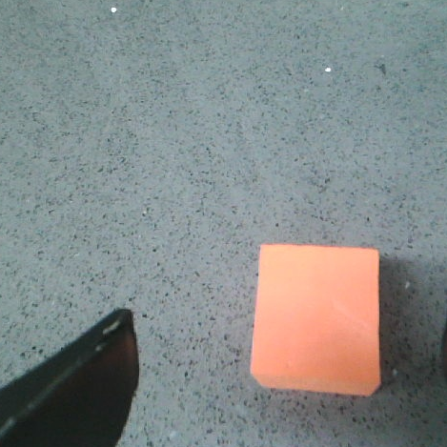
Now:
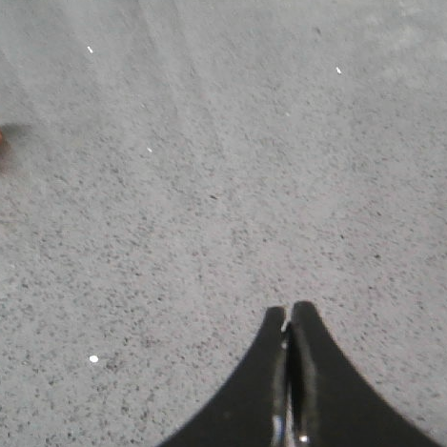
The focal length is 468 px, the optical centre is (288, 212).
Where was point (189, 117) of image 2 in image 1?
[205, 237]
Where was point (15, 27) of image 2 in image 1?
out of view
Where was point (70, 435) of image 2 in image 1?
out of view
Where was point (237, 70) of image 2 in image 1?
[270, 140]
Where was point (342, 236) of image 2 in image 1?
out of view
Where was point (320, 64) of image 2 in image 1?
[384, 136]
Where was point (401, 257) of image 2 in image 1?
out of view
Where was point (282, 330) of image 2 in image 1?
on the gripper
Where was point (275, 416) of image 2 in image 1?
on the gripper
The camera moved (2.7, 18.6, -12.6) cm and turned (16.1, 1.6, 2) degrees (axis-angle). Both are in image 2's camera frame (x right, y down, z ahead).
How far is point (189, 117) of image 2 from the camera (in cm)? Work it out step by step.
Same point in image 1: (205, 237)
Lens distortion: small
Without the rotation = (205, 237) rotated by (-16.1, -1.6, -2) degrees = (190, 379)
Parallax in y = 379 − 117 = 262 px
Pixels from centre = 379 − 212 = 167 px
Depth = (focal length × move down − pixels from centre × move ahead) / parallax = (468 × 18.6 − 167 × (-12.6)) / 262 = (8704.8 − (-2104.2)) / 262 = 10809 / 262 = 41.3 cm
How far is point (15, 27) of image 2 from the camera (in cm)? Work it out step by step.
Same point in image 1: out of view, so can't triangulate
Depth by eye ≈ 55.2 cm
